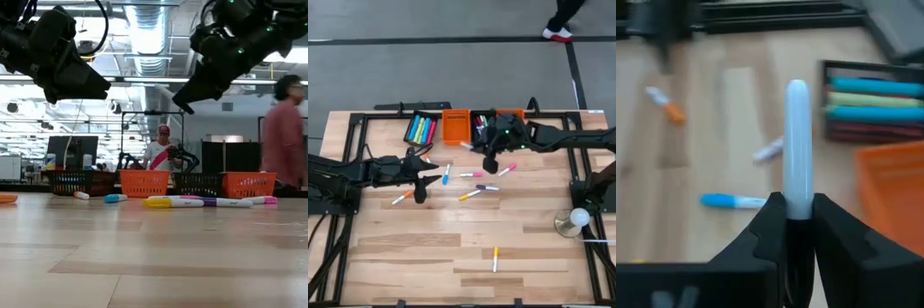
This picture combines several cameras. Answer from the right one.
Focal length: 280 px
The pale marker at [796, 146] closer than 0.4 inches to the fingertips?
no
